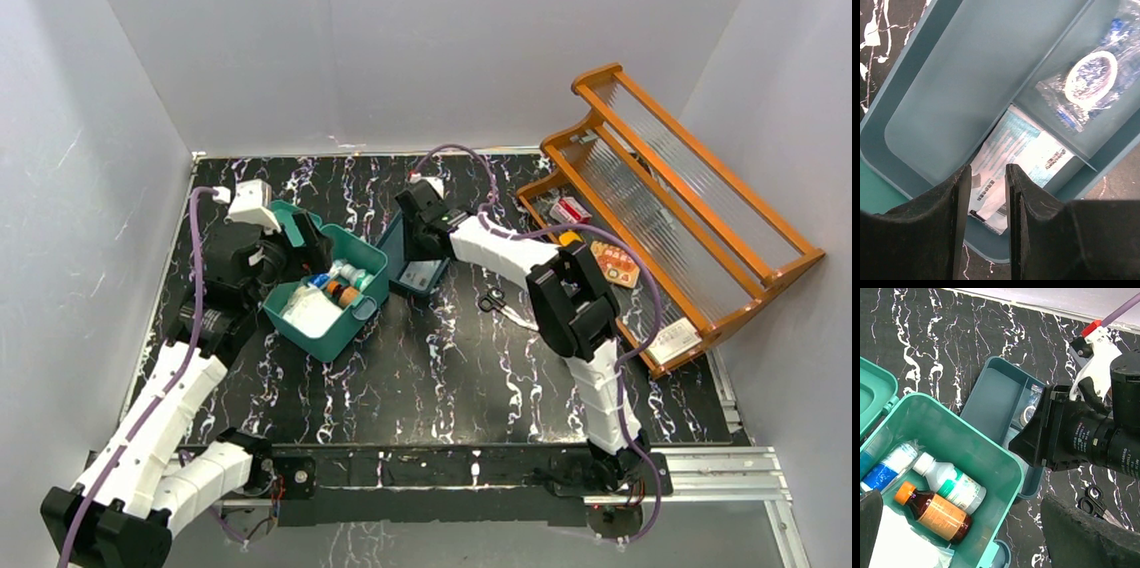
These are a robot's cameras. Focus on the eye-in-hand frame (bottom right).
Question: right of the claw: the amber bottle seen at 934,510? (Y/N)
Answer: N

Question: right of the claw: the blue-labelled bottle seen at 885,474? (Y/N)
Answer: N

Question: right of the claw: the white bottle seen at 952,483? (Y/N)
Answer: N

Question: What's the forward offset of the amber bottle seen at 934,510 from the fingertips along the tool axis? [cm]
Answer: 9.7cm

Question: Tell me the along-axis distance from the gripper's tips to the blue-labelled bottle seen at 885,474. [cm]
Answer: 13.3cm

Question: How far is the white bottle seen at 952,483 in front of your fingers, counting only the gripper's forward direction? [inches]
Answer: 5.2in

